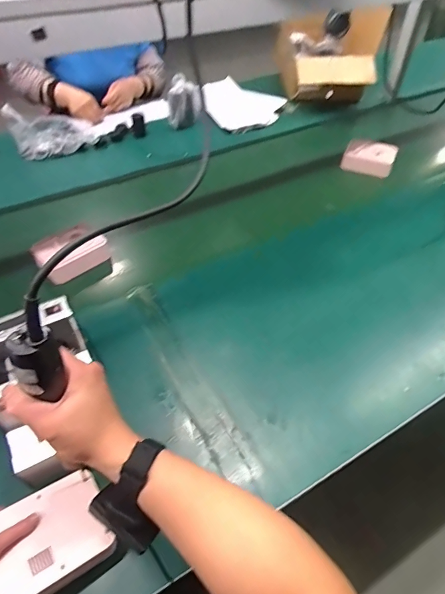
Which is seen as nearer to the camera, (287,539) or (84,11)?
(287,539)

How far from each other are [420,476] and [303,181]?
0.907 metres

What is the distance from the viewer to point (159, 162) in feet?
3.575

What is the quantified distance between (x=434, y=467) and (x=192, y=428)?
0.947 meters

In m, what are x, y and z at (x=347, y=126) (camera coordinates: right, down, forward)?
(0.391, -0.535, 1.239)

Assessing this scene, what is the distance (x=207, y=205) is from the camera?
3.057 ft

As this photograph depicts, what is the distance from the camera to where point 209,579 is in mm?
340

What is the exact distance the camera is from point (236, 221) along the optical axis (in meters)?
0.944

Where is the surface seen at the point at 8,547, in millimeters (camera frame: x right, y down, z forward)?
(-229, 269, 424)

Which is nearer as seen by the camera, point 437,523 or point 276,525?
point 276,525

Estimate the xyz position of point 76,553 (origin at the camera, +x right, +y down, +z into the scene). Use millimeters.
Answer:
(-159, 279, 430)

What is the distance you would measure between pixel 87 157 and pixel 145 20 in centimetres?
71.2

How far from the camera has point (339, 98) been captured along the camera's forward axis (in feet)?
4.303

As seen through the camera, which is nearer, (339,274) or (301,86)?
(339,274)

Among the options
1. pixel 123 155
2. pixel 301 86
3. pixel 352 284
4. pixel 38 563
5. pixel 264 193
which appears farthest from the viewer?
pixel 301 86

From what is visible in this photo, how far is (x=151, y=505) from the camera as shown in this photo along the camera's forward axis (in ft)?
1.195

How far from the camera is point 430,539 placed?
1087mm

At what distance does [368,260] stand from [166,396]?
516 mm

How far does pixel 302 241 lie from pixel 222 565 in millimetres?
660

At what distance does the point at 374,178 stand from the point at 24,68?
3.499 feet

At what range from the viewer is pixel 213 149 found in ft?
3.700

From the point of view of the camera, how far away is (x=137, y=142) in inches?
45.02

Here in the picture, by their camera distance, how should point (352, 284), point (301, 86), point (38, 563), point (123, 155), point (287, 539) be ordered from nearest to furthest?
point (287, 539)
point (38, 563)
point (352, 284)
point (123, 155)
point (301, 86)
